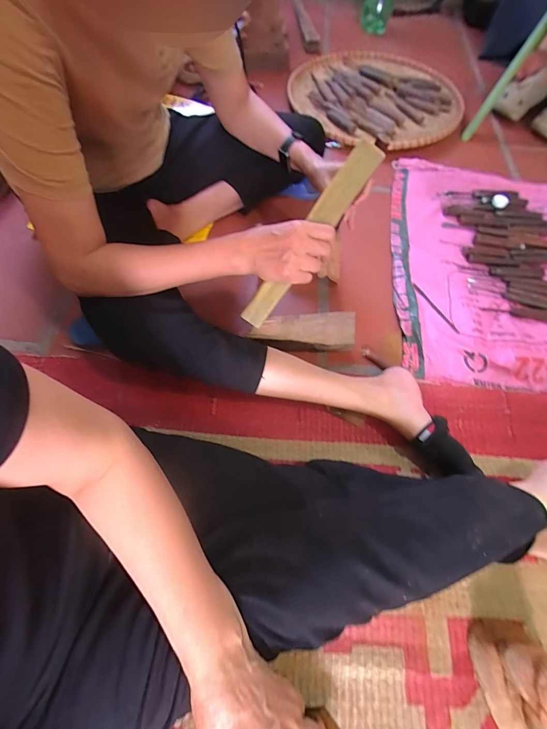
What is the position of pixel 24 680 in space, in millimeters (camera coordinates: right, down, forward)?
(-195, 248, 248)

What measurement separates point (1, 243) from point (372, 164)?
0.74 metres

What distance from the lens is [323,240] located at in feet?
1.40

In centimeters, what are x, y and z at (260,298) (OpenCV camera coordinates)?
(-1.9, -9.4, 45.0)

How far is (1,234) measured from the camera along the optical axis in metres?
0.66

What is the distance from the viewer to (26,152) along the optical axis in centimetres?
33.4

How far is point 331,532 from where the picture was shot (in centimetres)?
33.1

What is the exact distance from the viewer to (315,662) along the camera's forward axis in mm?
413

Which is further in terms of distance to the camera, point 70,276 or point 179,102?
point 179,102

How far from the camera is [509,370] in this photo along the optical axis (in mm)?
578

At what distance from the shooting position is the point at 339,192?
42.3 centimetres

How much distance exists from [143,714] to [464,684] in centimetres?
40.0

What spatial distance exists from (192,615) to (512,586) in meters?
0.46

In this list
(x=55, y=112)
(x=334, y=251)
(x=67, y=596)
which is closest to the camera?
(x=67, y=596)

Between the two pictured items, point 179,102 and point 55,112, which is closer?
point 55,112

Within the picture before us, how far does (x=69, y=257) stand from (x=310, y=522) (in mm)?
436

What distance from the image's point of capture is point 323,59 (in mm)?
966

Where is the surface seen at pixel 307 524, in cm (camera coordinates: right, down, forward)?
(3.7, 17.1, 33.7)

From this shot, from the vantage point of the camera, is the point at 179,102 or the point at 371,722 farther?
the point at 179,102

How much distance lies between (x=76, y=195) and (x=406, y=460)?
1.962ft

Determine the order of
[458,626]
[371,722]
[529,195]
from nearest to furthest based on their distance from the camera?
[371,722] → [458,626] → [529,195]

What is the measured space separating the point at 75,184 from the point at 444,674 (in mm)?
766

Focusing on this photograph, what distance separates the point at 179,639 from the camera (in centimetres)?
25.5
